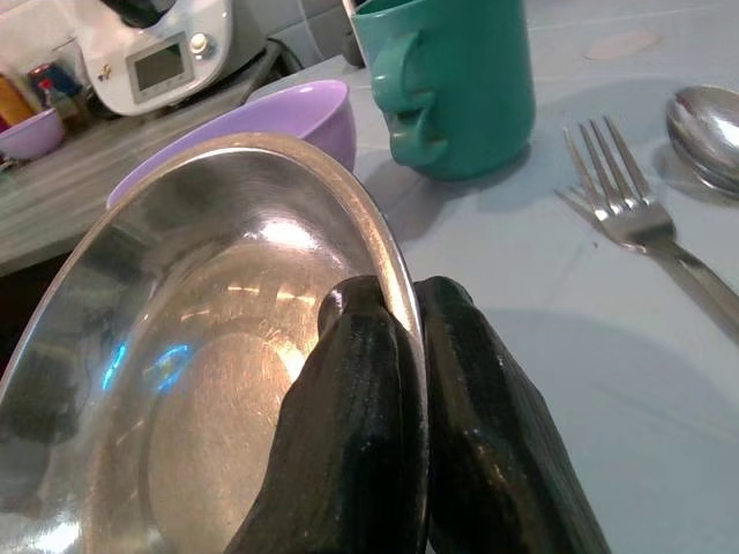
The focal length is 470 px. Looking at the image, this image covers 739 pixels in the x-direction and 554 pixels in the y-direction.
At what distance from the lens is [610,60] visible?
0.307 m

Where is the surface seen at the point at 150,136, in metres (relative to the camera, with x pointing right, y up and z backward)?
(-0.316, 0.192, -0.664)

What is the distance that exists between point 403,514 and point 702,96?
205mm

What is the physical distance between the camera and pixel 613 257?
168mm

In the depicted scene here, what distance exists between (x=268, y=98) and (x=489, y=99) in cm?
15.4

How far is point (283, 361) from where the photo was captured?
136 mm

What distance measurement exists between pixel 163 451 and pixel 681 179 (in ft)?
0.710

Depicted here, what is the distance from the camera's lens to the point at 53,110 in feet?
3.004

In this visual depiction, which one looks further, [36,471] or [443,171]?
[443,171]

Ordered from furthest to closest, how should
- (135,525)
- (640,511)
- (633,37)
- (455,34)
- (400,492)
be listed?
(633,37) > (455,34) > (135,525) > (640,511) > (400,492)

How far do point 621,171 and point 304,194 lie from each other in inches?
5.77

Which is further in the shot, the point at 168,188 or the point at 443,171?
the point at 443,171

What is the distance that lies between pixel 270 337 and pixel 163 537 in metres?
0.067

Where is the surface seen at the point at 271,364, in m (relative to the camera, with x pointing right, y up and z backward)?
(-0.030, -0.027, -0.138)

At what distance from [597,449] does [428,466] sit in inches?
3.05

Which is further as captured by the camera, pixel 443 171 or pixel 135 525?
pixel 443 171

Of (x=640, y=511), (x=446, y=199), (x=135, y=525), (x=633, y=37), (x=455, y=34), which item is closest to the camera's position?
(x=640, y=511)

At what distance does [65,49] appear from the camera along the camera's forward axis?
0.964 metres

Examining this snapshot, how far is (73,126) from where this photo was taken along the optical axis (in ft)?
3.233

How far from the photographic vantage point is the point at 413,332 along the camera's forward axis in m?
0.074

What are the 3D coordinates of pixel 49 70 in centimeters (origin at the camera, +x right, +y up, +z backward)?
(-66.4, 41.2, -95.5)

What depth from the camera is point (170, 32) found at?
2.402ft

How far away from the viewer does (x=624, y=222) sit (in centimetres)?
17.4
